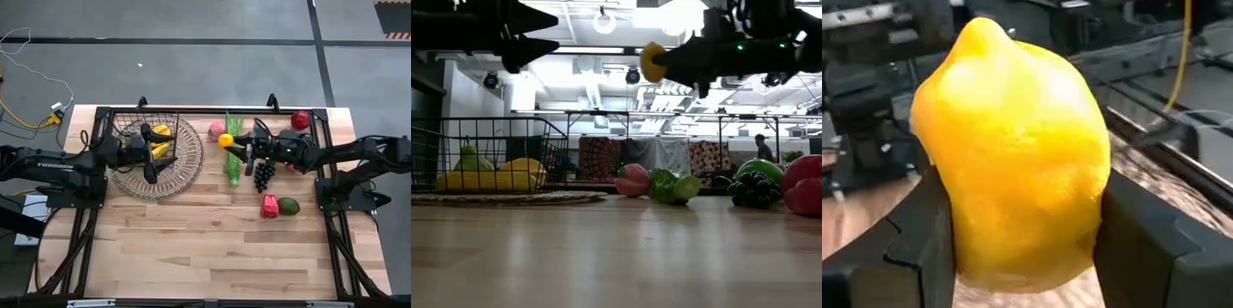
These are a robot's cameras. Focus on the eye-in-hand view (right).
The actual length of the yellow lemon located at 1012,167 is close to 2.6 inches.
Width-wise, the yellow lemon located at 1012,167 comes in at 1.5 inches.
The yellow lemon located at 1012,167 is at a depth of 3.4 inches.
